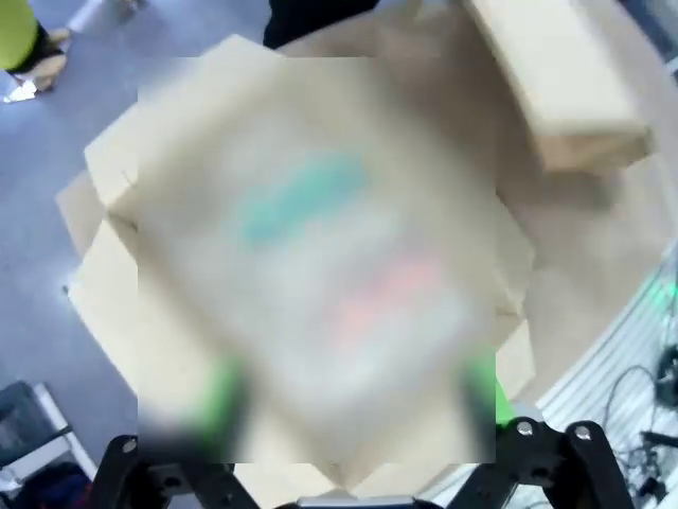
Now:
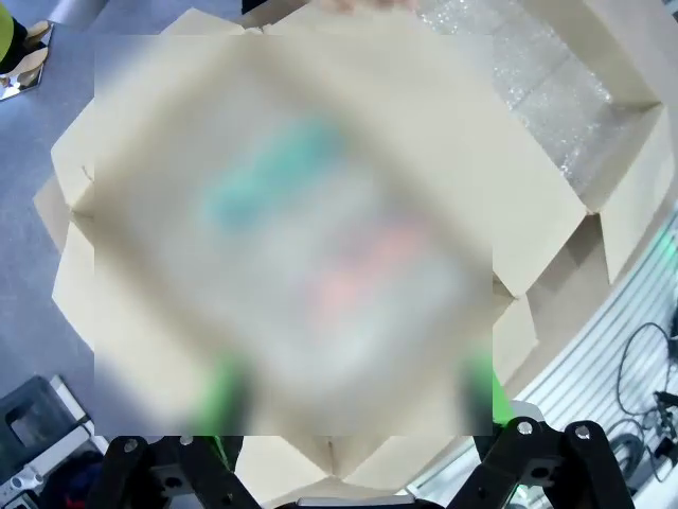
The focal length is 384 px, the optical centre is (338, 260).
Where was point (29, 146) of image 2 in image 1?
[38, 151]
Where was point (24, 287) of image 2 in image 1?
[19, 291]
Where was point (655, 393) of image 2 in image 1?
[641, 433]
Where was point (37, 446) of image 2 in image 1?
[16, 451]
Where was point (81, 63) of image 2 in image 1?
[98, 75]
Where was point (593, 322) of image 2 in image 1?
[583, 363]
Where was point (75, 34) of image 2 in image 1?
[95, 46]
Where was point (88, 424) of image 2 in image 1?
[69, 435]
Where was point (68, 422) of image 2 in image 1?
[49, 431]
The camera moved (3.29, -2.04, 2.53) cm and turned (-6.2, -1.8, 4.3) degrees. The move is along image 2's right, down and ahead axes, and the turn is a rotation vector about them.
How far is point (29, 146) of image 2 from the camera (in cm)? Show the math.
In image 1: (38, 151)
Lens distortion: too large to triangulate
Estimated depth ≈ 120.4 cm
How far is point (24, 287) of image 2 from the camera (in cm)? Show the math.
In image 1: (19, 291)
Lens distortion: too large to triangulate
Estimated depth ≈ 121.2 cm
